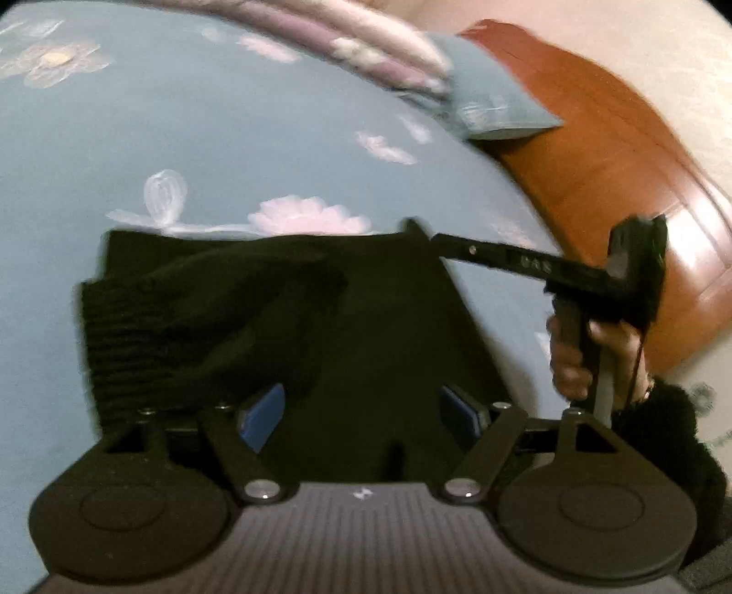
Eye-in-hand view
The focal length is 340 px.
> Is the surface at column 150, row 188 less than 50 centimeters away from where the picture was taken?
yep
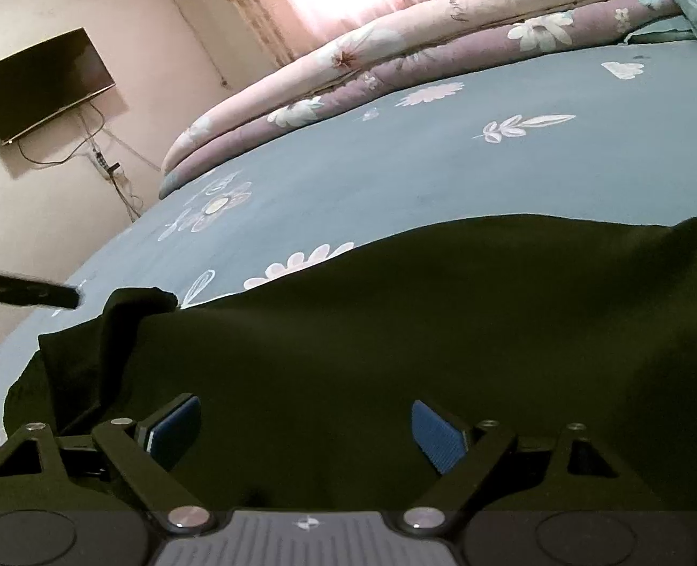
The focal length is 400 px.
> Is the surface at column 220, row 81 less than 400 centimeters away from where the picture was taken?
yep
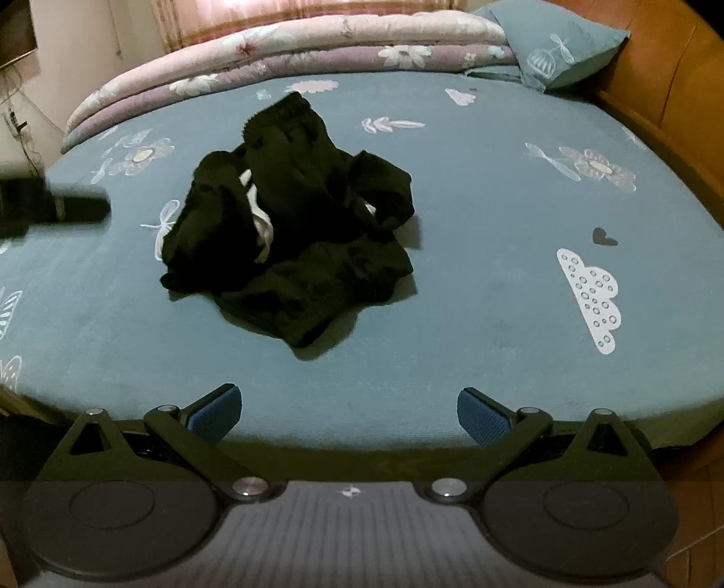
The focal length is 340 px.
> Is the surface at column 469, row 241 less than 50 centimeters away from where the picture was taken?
yep
